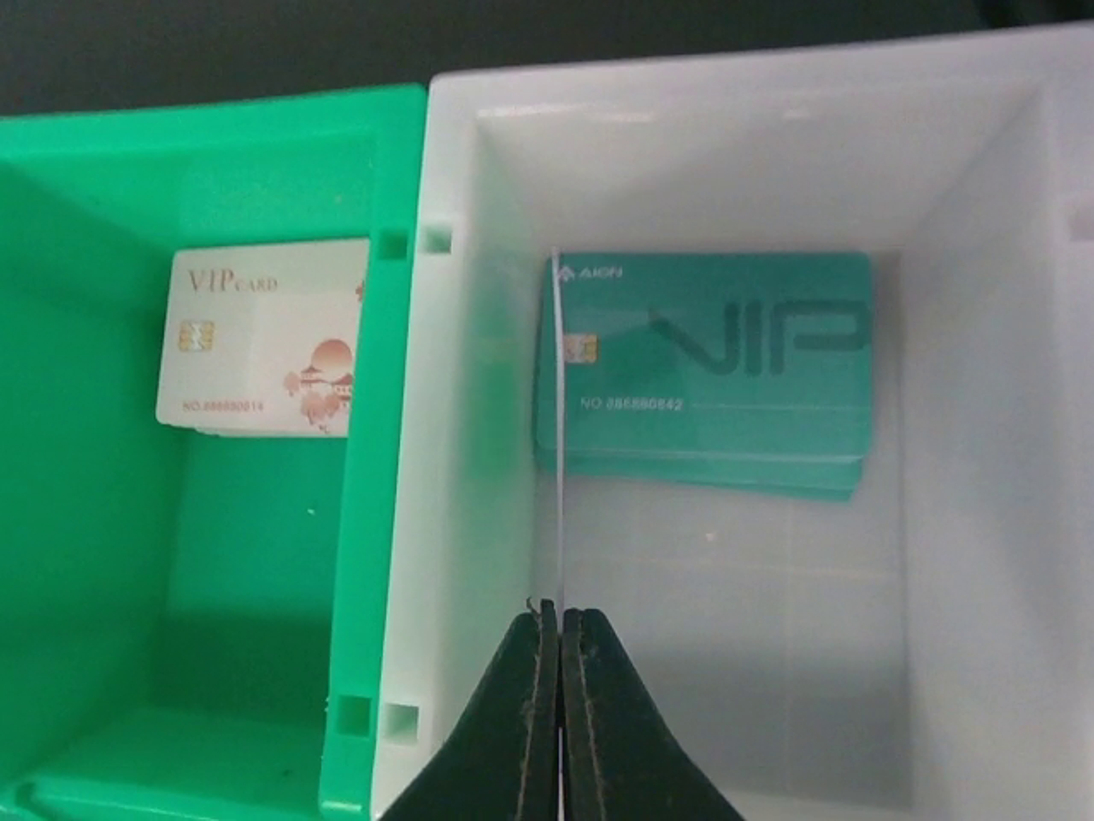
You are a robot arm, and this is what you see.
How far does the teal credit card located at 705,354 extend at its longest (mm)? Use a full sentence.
Measured end to end, the teal credit card located at 705,354 is approximately 78 millimeters.
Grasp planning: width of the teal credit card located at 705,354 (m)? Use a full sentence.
To grasp the teal credit card located at 705,354, the gripper must open about 0.054 meters.
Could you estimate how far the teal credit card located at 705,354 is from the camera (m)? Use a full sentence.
From where the picture was taken, the teal credit card located at 705,354 is about 0.177 meters away.
